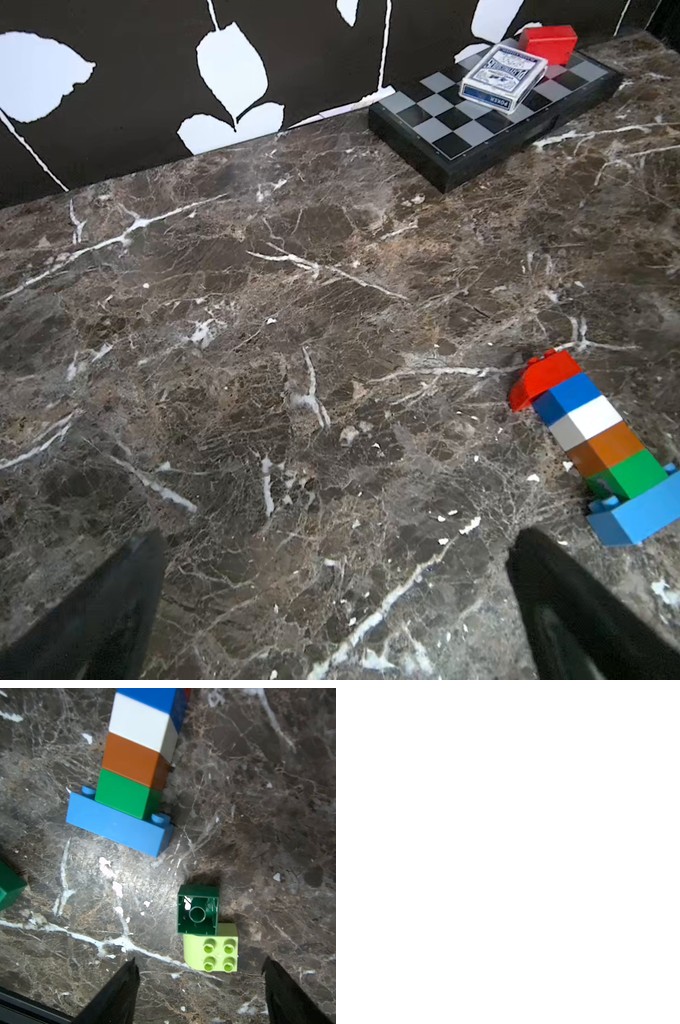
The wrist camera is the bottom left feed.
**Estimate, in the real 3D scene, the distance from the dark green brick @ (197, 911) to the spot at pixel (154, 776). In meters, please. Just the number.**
0.098

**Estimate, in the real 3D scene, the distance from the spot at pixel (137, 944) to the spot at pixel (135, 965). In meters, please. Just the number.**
0.100

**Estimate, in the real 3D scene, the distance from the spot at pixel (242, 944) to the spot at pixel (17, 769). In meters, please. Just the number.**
0.231

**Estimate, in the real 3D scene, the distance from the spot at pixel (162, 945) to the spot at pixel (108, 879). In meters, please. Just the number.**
0.077

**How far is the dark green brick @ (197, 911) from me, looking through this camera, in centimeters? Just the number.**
14.9

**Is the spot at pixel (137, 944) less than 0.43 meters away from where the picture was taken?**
yes

